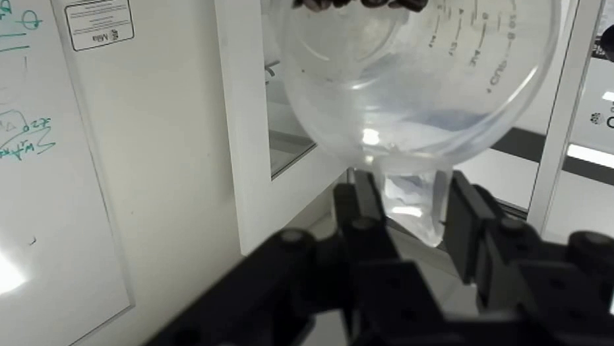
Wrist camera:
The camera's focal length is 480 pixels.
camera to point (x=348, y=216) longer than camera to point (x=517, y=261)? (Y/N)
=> Y
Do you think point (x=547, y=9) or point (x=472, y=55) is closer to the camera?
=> Point (x=547, y=9)
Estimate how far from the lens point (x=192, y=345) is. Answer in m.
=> 0.090 m
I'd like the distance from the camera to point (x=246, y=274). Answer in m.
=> 0.110 m
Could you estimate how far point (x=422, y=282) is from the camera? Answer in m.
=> 0.100 m
